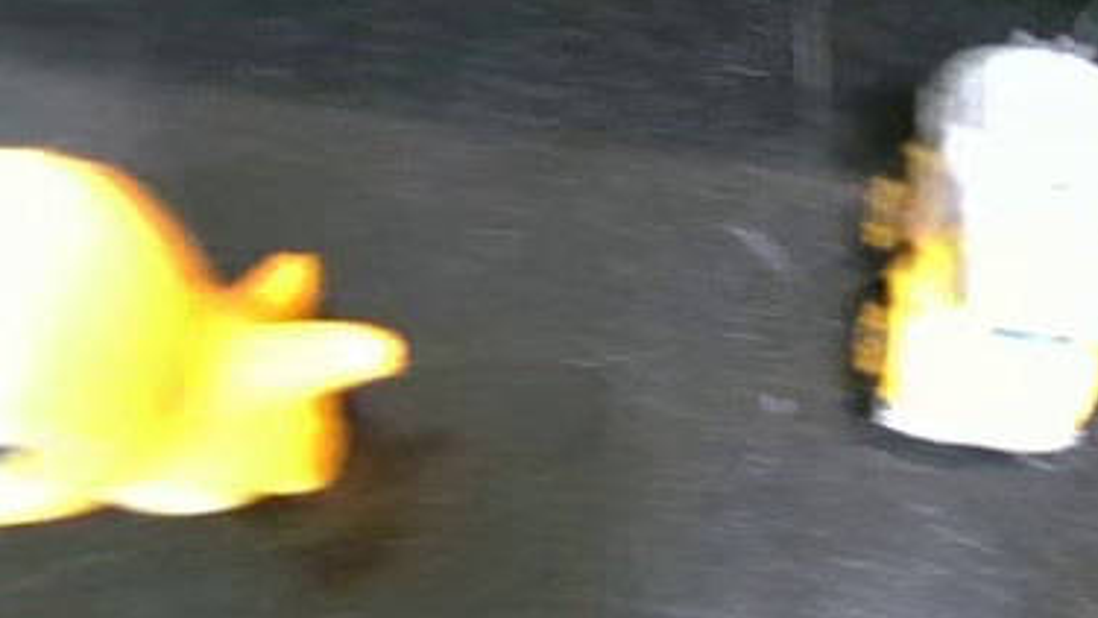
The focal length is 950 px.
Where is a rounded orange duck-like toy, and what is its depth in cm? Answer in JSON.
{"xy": [33, 376], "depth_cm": 15.7}
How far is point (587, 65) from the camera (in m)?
0.33
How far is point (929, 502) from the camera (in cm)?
30.1
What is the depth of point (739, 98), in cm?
33.3
